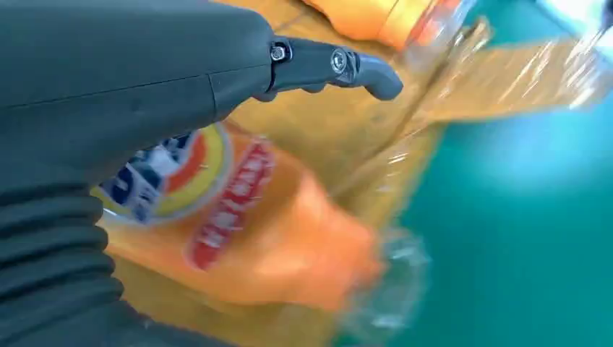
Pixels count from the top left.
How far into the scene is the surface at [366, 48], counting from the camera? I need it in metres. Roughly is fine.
About 0.24 meters from the camera.
